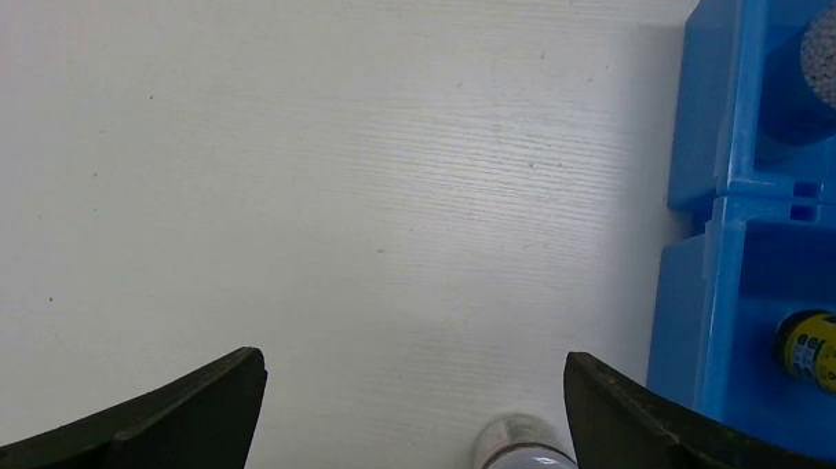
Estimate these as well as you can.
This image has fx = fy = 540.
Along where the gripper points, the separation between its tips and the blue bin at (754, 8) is 17.7 cm.
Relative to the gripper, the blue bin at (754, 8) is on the right.
